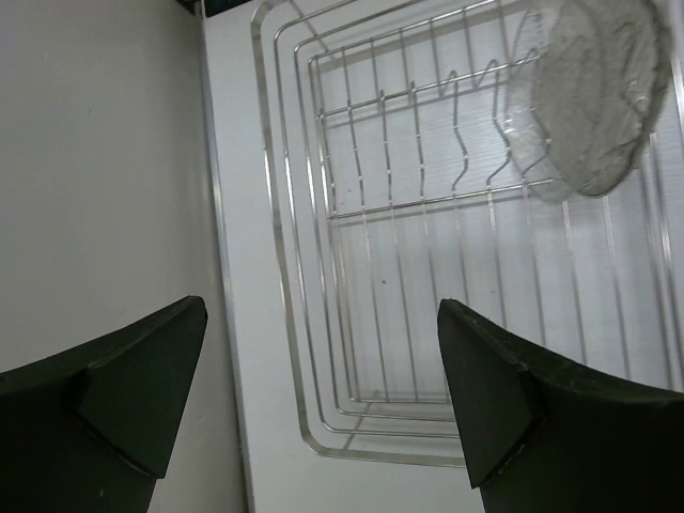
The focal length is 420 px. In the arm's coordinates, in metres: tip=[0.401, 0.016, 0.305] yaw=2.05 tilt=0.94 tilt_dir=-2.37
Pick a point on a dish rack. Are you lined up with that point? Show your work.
Dish rack: at (404, 208)
Going straight down, the gripper lands at: (438, 278)
Offset right in the picture ≈ -0.033 m
Offset up in the picture ≈ 0.070 m
Picture right, in the arm's axes = (cos(yaw), sin(yaw)) = (cos(2.05), sin(2.05)) = (-0.461, 0.887)
Picture up, in the arm's axes = (-sin(yaw), cos(yaw)) = (-0.887, -0.461)
Move = offset right × picture right + offset up × picture up = -0.033 × (-0.461, 0.887) + 0.070 × (-0.887, -0.461) = (-0.047, -0.062) m
Target = tip + move = (0.401, 0.016) + (-0.047, -0.062) = (0.354, -0.046) m
Distance to move = √((-0.047)² + (-0.062)²) = 0.078 m
Lined up (within 0.02 m)? 0.078 ≥ 0.02, so no
